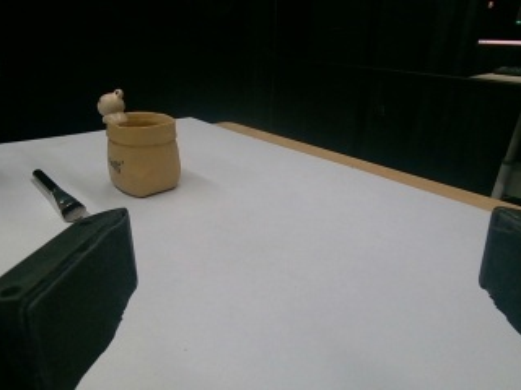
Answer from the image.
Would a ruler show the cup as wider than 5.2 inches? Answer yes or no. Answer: no
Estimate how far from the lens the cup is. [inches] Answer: 14.4
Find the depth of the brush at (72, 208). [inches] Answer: 13.1
